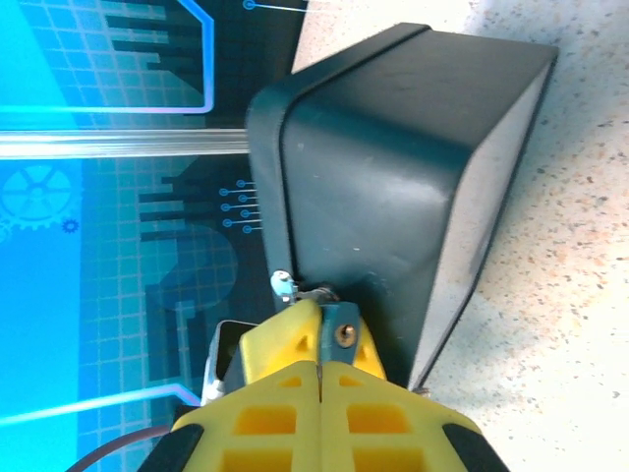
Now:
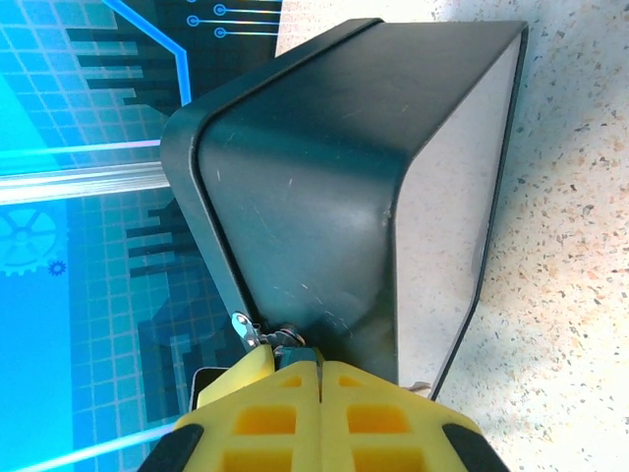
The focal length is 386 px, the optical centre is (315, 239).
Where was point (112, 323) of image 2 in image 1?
[121, 283]
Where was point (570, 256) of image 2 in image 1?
[579, 243]
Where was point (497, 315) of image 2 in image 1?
[503, 296]
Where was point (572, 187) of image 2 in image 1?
[589, 179]
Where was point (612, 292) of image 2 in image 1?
[615, 278]
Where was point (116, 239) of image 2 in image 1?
[129, 202]
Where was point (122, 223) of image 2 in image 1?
[135, 188]
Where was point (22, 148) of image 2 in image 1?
[42, 105]
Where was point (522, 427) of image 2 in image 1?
[515, 400]
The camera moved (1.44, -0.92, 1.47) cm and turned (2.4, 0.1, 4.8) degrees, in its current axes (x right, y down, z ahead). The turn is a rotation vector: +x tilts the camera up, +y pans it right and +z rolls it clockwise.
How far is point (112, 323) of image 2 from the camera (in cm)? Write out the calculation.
In image 1: (121, 283)
Lens distortion: small
With the camera's turn undone = (121, 283) rotated by (-2.4, -0.1, -4.8) degrees = (124, 316)
Disparity in x = 124 - 112 = 12 px
Pixels from centre = 124 - 315 = -191 px
Depth = (focal length * move right - pixels from centre * move ahead) / disparity = (386 * 1.44 - (-191) * 1.47) / 12 = (555.84 - (-280.77)) / 12 = 836.61 / 12 = 69.7 cm
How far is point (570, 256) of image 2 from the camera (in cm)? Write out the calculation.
In image 1: (579, 243)
Lens distortion: small
With the camera's turn undone = (579, 243) rotated by (-2.4, -0.1, -4.8) degrees = (578, 237)
Disparity in y = 237 - 256 = -19 px
Pixels from centre = 237 - 239 = -2 px
Depth = (focal length * move down - pixels from centre * move ahead) / disparity = (386 * (-0.92) - (-2) * 1.47) / (-19) = (-355.12 - (-2.94)) / (-19) = -352.18 / (-19) = 18.5 cm
